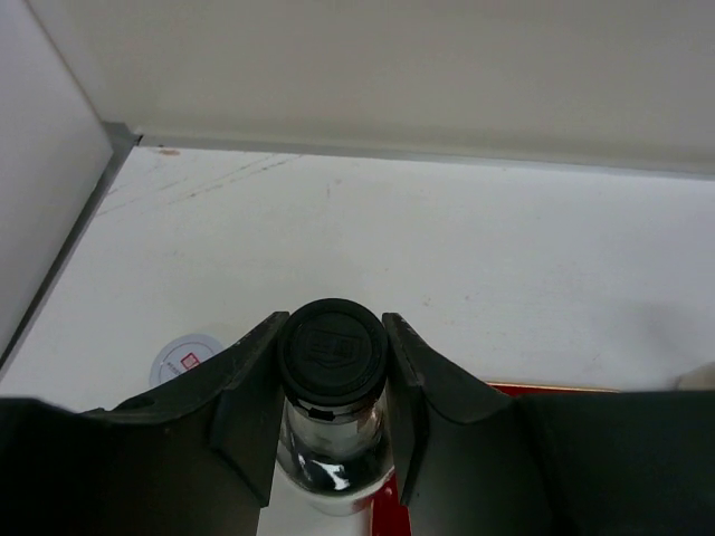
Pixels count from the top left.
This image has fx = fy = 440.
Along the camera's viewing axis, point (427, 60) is 488 mm out.
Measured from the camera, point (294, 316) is 127 mm away.
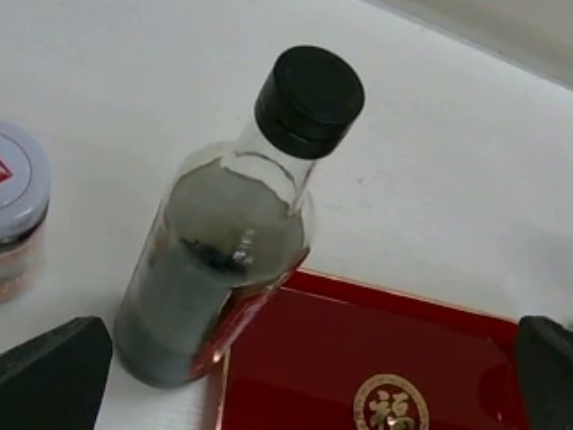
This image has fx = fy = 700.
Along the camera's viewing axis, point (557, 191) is 617 mm out.
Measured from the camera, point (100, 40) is 517 mm away.
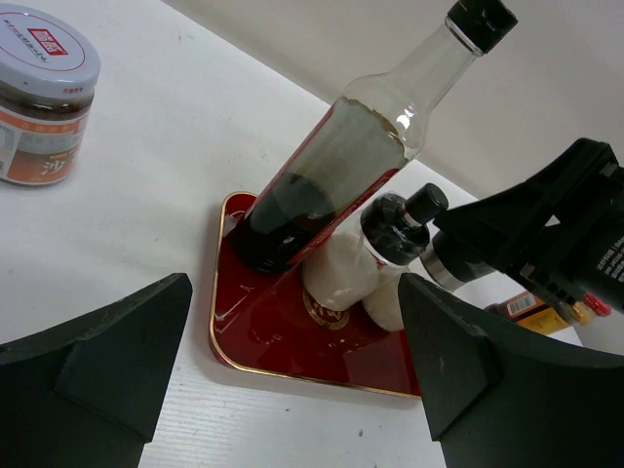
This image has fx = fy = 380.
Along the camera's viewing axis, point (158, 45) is 438 mm out.
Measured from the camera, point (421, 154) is 742 mm away.
